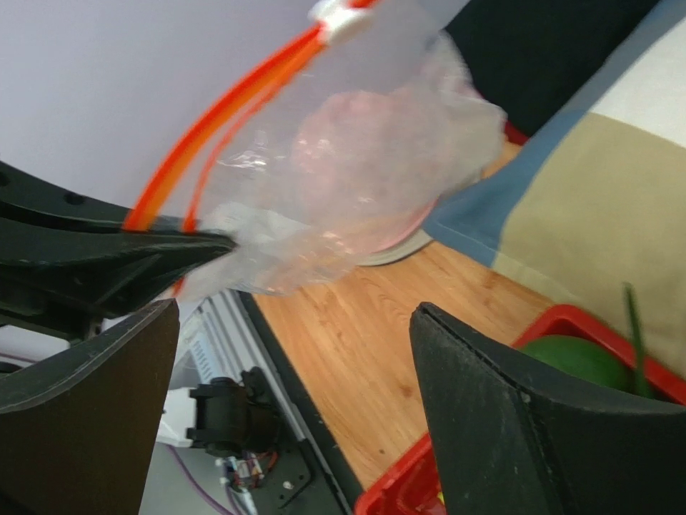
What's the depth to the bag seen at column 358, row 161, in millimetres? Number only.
232
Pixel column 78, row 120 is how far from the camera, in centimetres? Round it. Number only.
59
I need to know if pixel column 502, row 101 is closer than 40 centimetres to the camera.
No
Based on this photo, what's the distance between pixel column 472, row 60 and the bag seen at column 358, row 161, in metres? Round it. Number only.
0.50
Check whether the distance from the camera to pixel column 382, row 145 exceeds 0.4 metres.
No
